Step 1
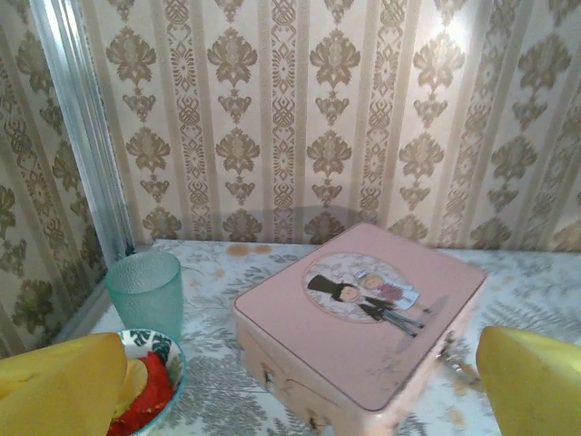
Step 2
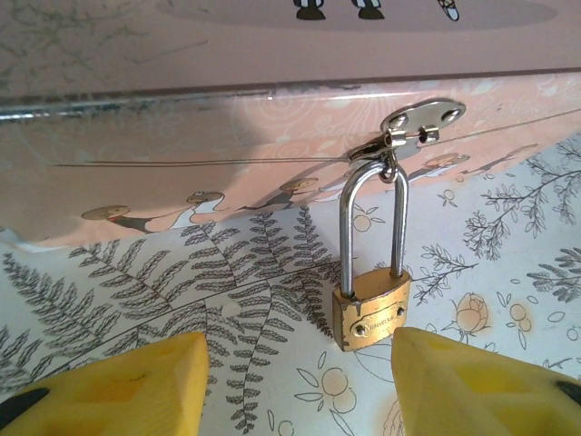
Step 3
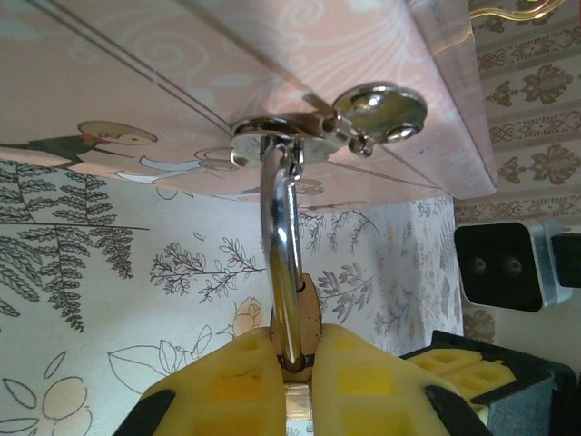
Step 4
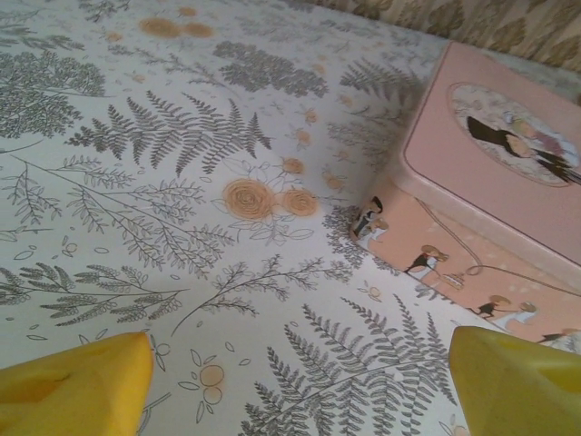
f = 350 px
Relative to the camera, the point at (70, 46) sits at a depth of 31.6 cm.
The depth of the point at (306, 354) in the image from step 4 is 21.5 cm.
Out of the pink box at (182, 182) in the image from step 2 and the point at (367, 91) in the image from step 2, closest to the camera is the point at (367, 91) in the image from step 2.
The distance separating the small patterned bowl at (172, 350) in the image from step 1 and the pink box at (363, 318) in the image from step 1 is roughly 18.9 cm.
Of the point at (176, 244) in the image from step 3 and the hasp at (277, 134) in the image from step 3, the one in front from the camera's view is the hasp at (277, 134) in the image from step 3.
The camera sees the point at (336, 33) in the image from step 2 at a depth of 7.3 cm.
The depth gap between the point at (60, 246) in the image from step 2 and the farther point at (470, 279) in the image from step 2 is 4.4 cm.
